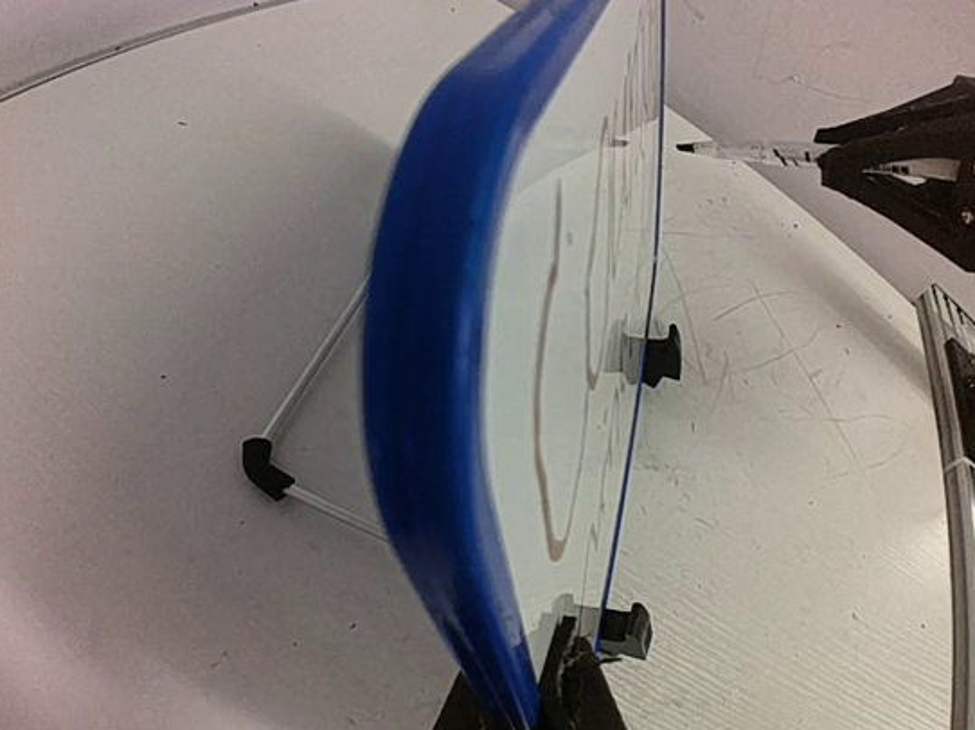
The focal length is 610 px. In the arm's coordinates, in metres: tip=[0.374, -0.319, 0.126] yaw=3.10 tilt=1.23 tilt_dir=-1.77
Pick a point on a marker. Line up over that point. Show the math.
Marker: at (787, 153)
Going straight down, the gripper lands at: (386, 728)
Offset right in the image: about 0.092 m
Offset up in the image: about 0.179 m
Image right, in the arm's axes = (cos(yaw), sin(yaw)) = (cos(3.10), sin(3.10)) = (-0.999, 0.042)
Image up, in the arm's axes = (-sin(yaw), cos(yaw)) = (-0.042, -0.999)
Move = offset right * image right + offset up * image up = 0.092 * (-0.999, 0.042) + 0.179 * (-0.042, -0.999) = (-0.099, -0.175) m
Target = tip + move = (0.374, -0.319) + (-0.099, -0.175) = (0.275, -0.494) m
Length of the move = sqrt((-0.099)^2 + (-0.175)^2) = 0.201 m
Lined up to begin with (within 0.02 m)? 0.201 >= 0.02, so no
